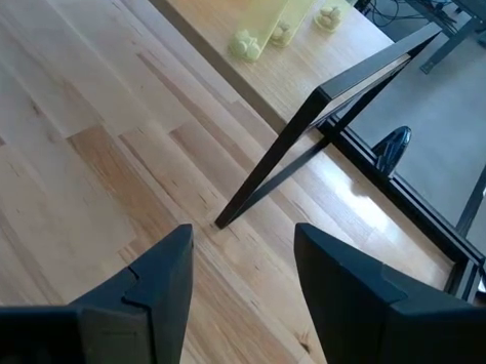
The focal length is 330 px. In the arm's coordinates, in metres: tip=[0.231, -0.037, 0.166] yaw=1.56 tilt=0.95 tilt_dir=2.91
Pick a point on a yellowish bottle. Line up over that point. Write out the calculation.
Yellowish bottle: at (257, 35)
Where the gripper would land: (161, 324)
Gap right in the image ≈ 0.028 m
Gap up in the image ≈ 0.169 m
Image right, in the arm's axes = (cos(yaw), sin(yaw)) = (cos(1.56), sin(1.56)) = (0.011, 1.000)
Image up, in the arm's axes = (-sin(yaw), cos(yaw)) = (-1.000, 0.011)
Move = gap right * image right + gap up * image up = 0.028 * (0.011, 1.000) + 0.169 * (-1.000, 0.011) = (-0.169, 0.030) m
Goal = tip + move = (0.231, -0.037) + (-0.169, 0.030) = (0.062, -0.007) m
Length of the move = sqrt((-0.169)^2 + 0.030^2) = 0.172 m
Lined up before moving (within 0.02 m)? 0.172 >= 0.02, so no
